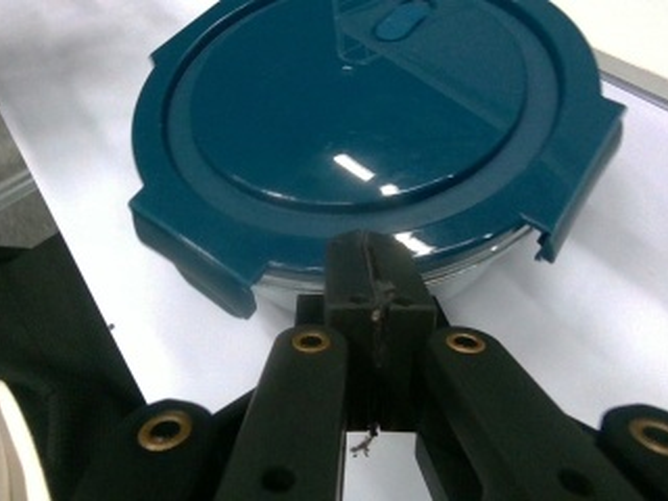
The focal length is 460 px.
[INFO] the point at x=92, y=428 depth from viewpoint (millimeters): 214
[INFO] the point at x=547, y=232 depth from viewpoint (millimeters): 98
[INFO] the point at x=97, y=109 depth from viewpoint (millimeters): 263
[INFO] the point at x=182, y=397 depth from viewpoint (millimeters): 166
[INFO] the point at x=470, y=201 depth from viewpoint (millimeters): 105
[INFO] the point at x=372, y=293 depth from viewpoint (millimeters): 77
